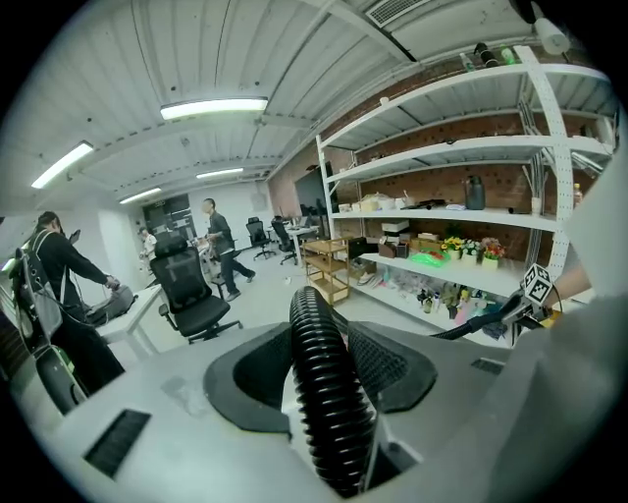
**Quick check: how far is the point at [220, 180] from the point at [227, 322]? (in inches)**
approximately 190.4in

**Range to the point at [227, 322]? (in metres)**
approximately 1.560m

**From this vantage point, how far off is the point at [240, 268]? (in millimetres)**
approximately 2552mm

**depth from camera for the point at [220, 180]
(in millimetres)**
approximately 4272mm

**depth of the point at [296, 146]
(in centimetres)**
approximately 285.9cm

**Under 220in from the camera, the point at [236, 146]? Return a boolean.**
true

